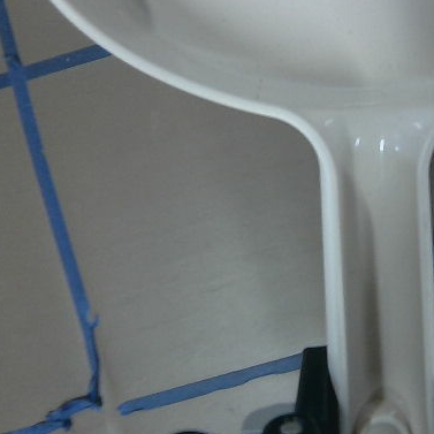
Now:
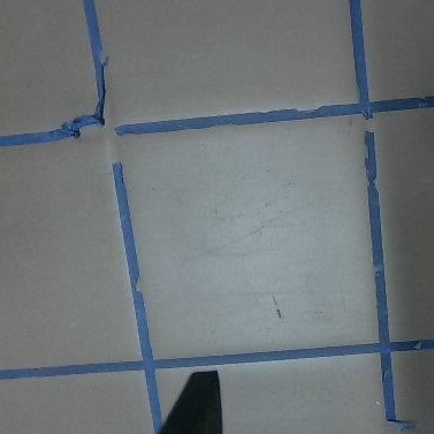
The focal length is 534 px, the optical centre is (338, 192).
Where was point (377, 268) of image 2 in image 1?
out of view
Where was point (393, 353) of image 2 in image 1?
out of view
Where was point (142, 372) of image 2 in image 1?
out of view
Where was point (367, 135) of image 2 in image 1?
hidden
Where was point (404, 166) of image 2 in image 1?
out of view
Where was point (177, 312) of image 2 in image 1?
out of view
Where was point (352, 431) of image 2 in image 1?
out of view
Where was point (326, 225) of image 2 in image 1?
out of view
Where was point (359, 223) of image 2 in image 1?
out of view
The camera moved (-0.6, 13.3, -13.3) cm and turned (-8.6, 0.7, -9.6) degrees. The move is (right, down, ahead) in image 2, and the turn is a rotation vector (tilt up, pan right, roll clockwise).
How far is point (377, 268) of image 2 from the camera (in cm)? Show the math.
Same point in image 1: out of view, so can't triangulate
Depth by eye ≈ 51.6 cm
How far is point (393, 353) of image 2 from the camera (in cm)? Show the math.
Same point in image 1: out of view, so can't triangulate
Depth by eye ≈ 53.1 cm
